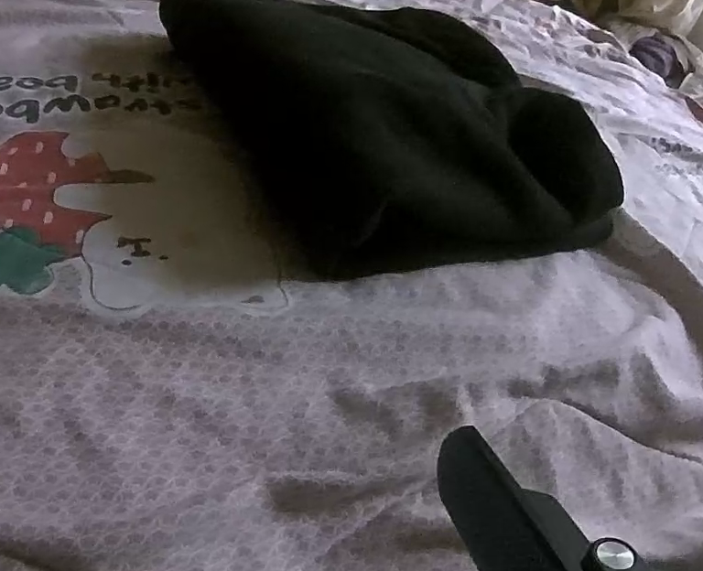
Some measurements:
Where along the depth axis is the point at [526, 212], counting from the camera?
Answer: 9.9 inches
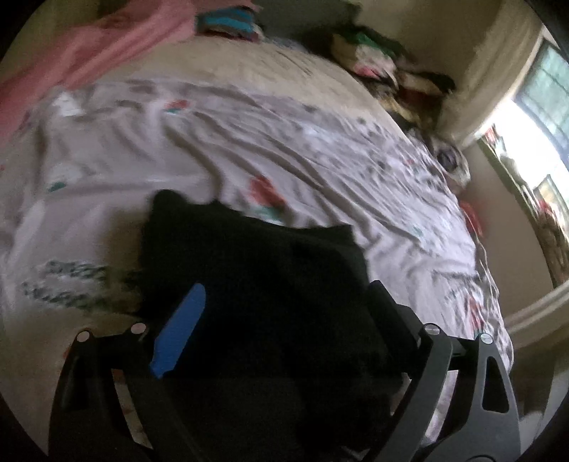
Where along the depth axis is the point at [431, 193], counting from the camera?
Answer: 18.4 inches
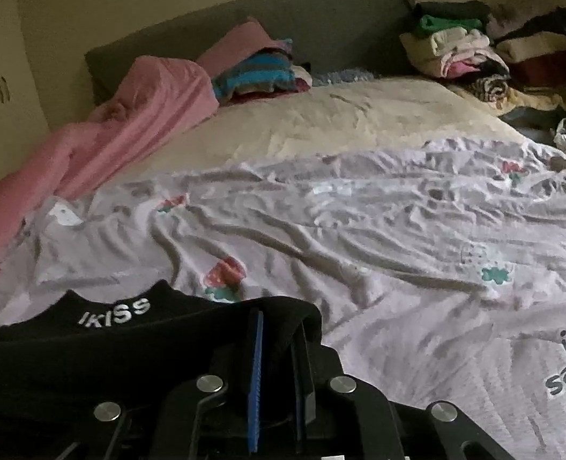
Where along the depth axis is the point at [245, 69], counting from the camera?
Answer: 56.9 inches
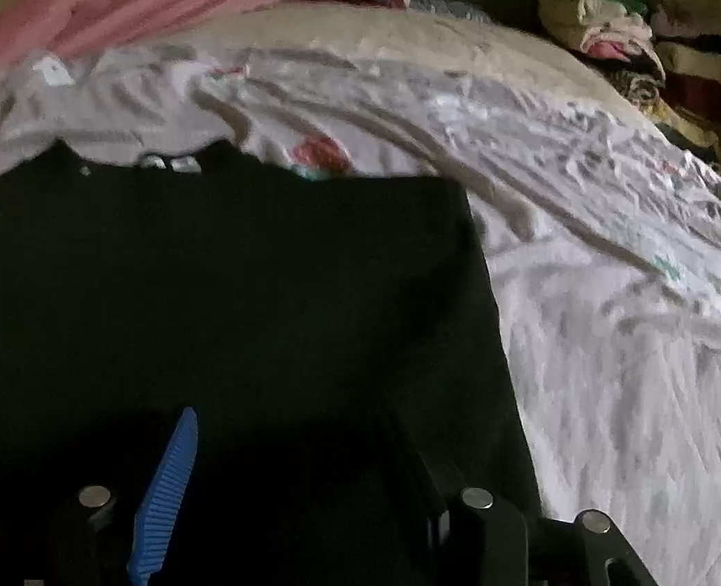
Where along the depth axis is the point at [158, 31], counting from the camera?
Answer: 29.3 inches
